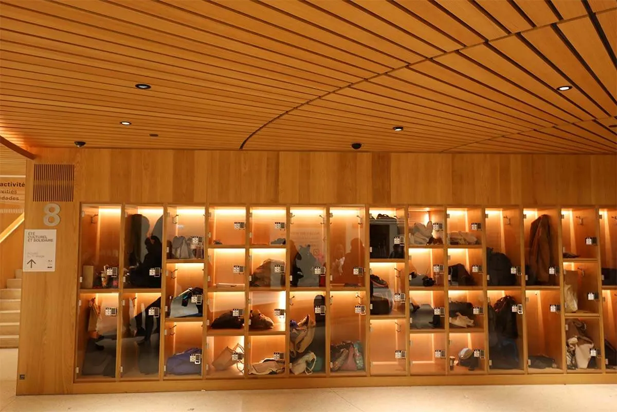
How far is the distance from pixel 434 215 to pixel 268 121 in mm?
2802

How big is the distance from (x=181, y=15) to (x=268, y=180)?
3696 mm

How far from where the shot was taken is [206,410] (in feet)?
16.6

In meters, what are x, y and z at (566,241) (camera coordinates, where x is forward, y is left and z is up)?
(6.46, -3.52, -0.49)

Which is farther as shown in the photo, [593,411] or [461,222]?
[461,222]

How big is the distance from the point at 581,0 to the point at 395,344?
480cm

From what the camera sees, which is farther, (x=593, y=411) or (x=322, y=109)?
(x=593, y=411)

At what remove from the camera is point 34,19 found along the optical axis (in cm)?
247

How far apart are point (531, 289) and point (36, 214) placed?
6.31 meters

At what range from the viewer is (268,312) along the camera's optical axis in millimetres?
6074

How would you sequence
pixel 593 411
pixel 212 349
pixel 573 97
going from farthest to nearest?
pixel 212 349 > pixel 593 411 > pixel 573 97

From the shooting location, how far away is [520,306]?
616cm

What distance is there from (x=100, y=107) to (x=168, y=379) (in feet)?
11.2

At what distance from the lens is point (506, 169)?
630 cm

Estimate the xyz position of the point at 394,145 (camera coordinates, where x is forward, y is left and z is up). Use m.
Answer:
(5.82, -1.05, 0.74)

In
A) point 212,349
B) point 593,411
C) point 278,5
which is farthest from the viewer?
point 212,349

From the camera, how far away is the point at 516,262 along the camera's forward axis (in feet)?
20.5

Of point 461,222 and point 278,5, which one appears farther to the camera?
point 461,222

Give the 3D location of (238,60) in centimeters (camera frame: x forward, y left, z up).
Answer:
(307, 45, 94)

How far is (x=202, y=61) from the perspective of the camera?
306 cm

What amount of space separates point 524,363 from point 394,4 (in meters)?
5.32

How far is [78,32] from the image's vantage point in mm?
2605

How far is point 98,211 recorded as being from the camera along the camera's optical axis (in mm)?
6078
